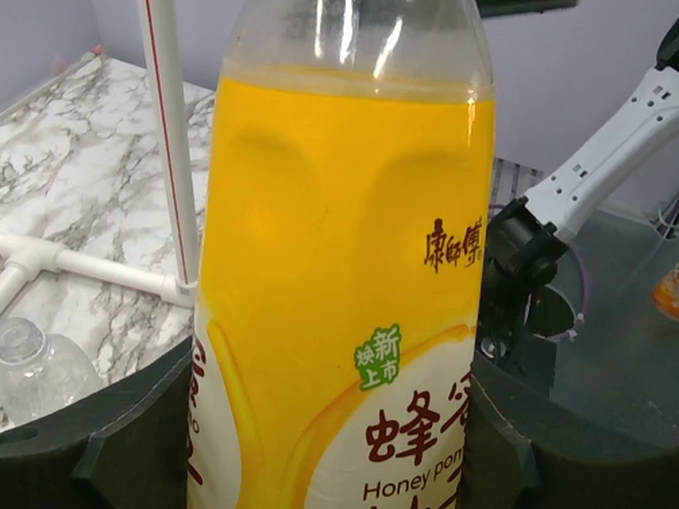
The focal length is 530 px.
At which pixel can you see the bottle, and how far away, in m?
[346,346], 0.081 m

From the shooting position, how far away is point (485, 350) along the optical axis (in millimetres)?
634

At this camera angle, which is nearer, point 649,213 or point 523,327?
point 523,327

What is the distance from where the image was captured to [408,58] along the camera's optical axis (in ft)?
0.25

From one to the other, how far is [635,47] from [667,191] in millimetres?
239

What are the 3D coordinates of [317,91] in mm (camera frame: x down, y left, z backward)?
(-23, 3, -76)

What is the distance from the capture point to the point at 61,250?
2.023 ft

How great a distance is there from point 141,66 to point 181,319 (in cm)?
60.7

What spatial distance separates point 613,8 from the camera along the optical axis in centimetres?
70.1

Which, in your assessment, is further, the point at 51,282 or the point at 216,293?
the point at 51,282

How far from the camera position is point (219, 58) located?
94.3 cm

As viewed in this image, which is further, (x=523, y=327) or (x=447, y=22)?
(x=523, y=327)

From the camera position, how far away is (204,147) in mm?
825

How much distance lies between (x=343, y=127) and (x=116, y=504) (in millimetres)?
63

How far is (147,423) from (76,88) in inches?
37.15

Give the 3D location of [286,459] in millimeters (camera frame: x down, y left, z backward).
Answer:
(34, 9, -86)

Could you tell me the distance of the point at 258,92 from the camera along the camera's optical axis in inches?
3.12

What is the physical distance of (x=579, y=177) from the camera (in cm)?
55.0
